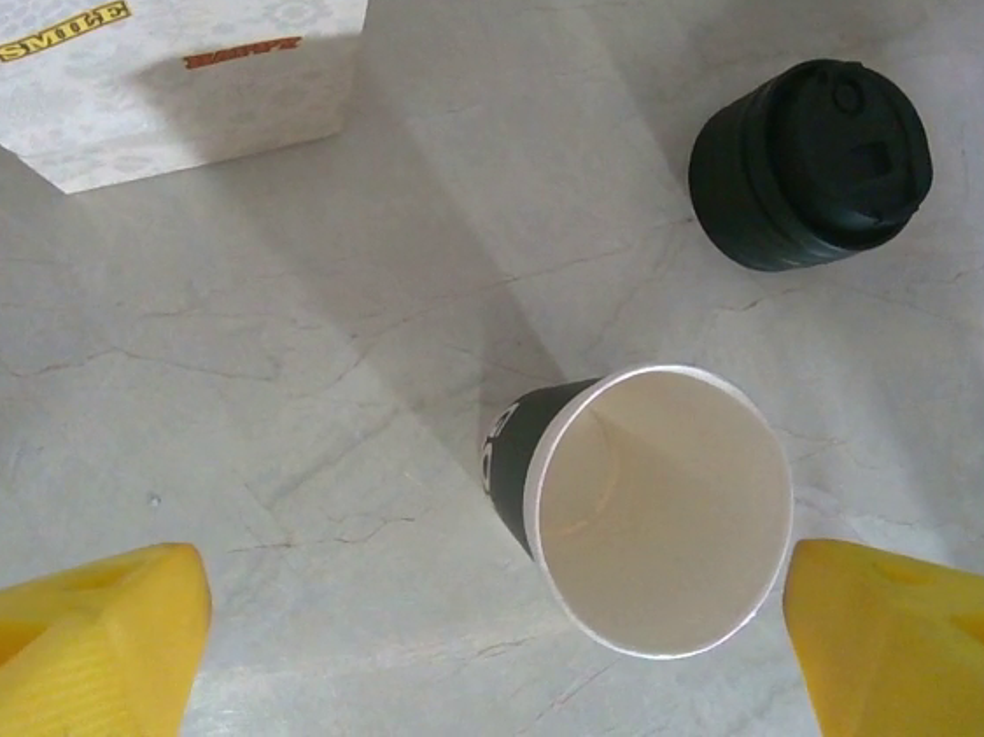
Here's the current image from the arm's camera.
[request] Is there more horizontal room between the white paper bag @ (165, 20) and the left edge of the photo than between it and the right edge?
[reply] no
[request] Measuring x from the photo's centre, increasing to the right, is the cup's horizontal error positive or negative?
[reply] positive
